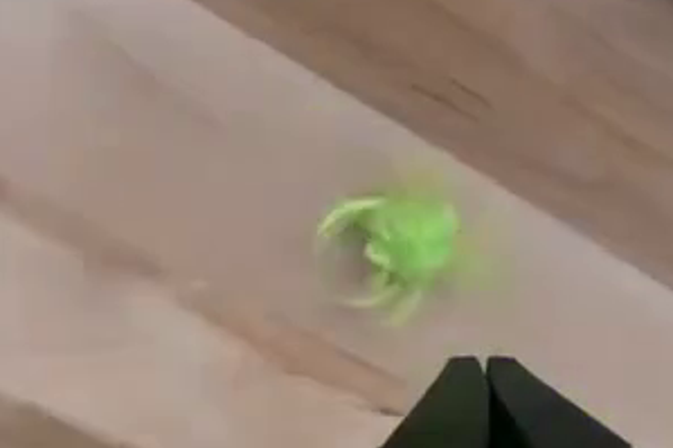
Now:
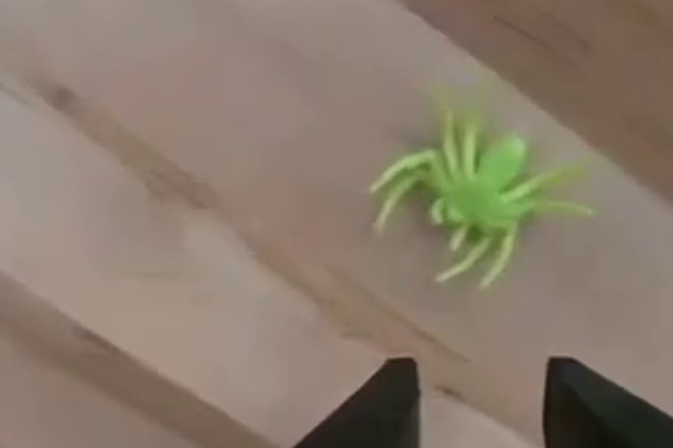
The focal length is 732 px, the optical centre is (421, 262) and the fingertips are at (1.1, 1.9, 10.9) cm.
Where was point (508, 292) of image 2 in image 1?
[438, 313]
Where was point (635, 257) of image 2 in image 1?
[542, 272]
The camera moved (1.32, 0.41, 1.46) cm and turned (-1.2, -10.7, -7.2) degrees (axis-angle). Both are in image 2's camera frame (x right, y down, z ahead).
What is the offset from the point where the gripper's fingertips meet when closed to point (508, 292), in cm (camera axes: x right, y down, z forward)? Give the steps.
In image 1: (438, 313)
Lens distortion: small
Corrected for the turn = (438, 313) rotated by (1.2, 10.7, 7.2) degrees = (571, 309)
Parallax in x = 571 − 508 = 63 px
Pixels from centre = 571 − 421 = 150 px
Depth = (focal length × move right − pixels from centre × move ahead) / parallax = (732 × 1.32 − 150 × 1.46) / 63 = (966.24 − 219) / 63 = 747.24 / 63 = 11.9 cm
Right of the camera = (x − centre x) × depth / focal length = (508 − 421) × 11.9 / 732 = 1.4 cm
Down from the camera = (y − centre y) × depth / focal length = (292 − 262) × 11.9 / 732 = 0.5 cm
From the fingertips = (right, down, depth) − fingertips = (1.4, 0.5, 11.9) − (1.1, 1.9, 10.9) = (0.3, -1.4, 1.0) cm
Between the fingers? maybe
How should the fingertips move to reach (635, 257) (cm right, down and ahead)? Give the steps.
In image 1: (542, 272)
Lens distortion: small
Corrected for the turn = (542, 272) rotated by (1.2, 10.7, 7.2) degrees = (687, 282)
Parallax in x = 687 − 635 = 52 px
Pixels from centre = 687 − 421 = 266 px
Depth = (focal length × move right − pixels from centre × move ahead) / parallax = (732 × 1.32 − 266 × 1.46) / 52 = (966.24 − 388.36) / 52 = 577.88 / 52 = 11.1 cm
Right of the camera = (x − centre x) × depth / focal length = (635 − 421) × 11.1 / 732 = 3.2 cm
Down from the camera = (y − centre y) × depth / focal length = (257 − 262) × 11.1 / 732 = -0.1 cm
From the fingertips = (right, down, depth) − fingertips = (3.2, -0.1, 11.1) − (1.1, 1.9, 10.9) = (2.1, -2.0, 0.2) cm
Between the fingers? maybe
